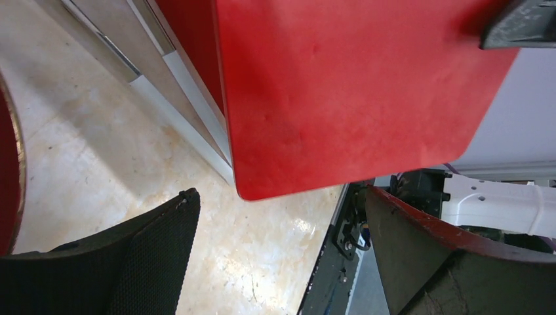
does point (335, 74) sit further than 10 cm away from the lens yes
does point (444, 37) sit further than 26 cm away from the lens no
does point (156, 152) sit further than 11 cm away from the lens yes
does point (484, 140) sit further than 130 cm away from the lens no
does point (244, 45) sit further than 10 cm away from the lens yes
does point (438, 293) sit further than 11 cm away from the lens no
